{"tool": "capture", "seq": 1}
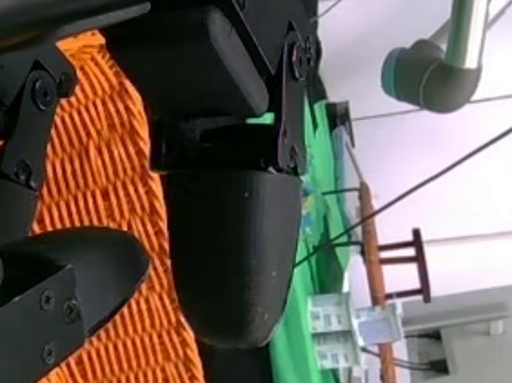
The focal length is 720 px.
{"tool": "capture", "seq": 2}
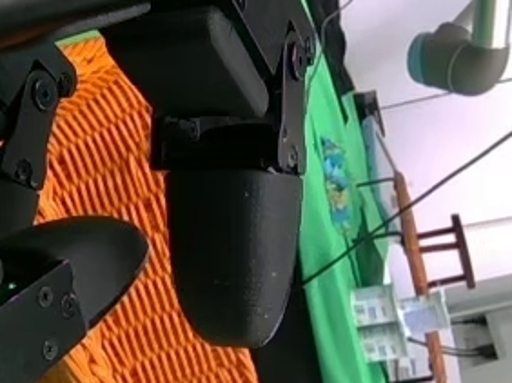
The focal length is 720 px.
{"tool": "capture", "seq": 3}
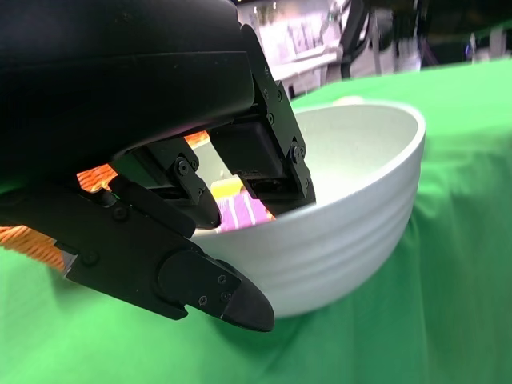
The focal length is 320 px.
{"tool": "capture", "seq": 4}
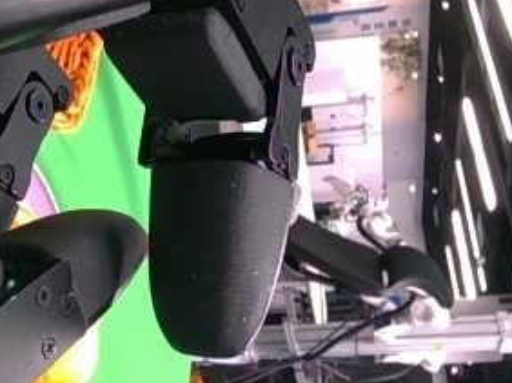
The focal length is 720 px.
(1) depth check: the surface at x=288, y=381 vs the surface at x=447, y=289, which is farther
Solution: The surface at x=288, y=381.
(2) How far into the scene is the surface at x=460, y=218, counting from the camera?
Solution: ~6.15 m.
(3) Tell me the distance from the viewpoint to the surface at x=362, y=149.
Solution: ~5.91 m.
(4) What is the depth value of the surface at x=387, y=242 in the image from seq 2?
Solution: ~1.31 m.
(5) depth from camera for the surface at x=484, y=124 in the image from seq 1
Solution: ~2.07 m.
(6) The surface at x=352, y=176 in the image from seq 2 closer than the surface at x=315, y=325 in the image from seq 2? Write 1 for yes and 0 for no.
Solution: 0
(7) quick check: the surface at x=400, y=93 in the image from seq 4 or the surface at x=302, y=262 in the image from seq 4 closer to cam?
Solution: The surface at x=302, y=262 in the image from seq 4.
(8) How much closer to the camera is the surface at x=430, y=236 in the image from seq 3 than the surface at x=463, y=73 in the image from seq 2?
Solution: 1.24 m.
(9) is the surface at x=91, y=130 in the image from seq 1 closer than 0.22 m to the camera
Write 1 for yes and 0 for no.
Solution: 0
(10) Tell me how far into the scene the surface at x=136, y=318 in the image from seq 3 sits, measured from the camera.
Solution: ~0.25 m.
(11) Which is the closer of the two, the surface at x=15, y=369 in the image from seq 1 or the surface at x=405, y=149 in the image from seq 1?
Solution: The surface at x=15, y=369 in the image from seq 1.
